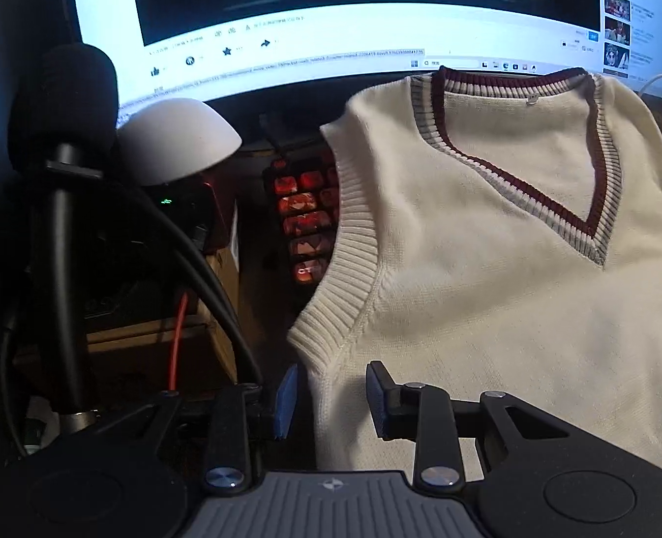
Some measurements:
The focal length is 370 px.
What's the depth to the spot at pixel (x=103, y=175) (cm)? 14.8 cm.
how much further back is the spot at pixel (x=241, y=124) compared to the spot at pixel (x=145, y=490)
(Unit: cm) 21.6 cm.
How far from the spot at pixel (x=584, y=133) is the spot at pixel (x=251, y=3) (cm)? 30.2 cm.
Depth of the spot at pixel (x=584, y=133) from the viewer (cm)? 26.6 cm.
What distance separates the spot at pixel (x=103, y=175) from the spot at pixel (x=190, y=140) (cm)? 4.8 cm.
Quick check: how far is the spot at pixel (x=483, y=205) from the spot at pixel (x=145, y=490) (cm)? 22.9 cm.
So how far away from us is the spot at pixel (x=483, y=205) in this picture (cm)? 22.0 cm.
